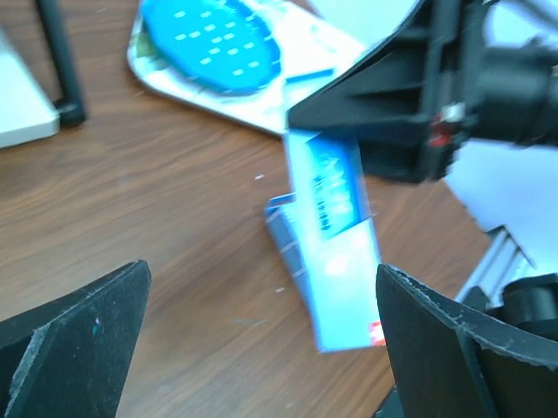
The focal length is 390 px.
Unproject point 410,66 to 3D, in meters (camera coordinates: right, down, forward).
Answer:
(0.075, -0.081, 0.221)

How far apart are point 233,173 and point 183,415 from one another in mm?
254

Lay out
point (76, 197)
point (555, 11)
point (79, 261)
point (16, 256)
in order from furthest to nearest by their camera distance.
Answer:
point (555, 11)
point (76, 197)
point (79, 261)
point (16, 256)

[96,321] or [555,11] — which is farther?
[555,11]

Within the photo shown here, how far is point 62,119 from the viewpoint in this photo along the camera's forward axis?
360 mm

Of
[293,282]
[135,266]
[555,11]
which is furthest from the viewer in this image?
[555,11]

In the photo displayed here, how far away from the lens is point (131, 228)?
14.37 inches

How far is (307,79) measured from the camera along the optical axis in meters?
0.250

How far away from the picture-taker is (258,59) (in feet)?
1.810

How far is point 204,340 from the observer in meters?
0.352

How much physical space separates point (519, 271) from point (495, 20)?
42.5 cm

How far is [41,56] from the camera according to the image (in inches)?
15.74

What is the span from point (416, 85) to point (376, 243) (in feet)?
1.142

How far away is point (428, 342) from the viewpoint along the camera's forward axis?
0.098 meters

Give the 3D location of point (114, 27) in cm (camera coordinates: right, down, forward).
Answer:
(-19.8, -21.7, 46.8)

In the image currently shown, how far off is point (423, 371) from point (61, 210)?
332 millimetres

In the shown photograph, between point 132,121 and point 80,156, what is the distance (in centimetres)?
7.2

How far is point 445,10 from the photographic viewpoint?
8.35 inches

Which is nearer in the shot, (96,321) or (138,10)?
(96,321)

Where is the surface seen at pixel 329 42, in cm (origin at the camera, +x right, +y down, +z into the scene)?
(9.2, -30.3, 71.0)

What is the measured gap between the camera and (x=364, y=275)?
0.660 feet

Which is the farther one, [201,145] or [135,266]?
[201,145]

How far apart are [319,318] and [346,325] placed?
0.045ft
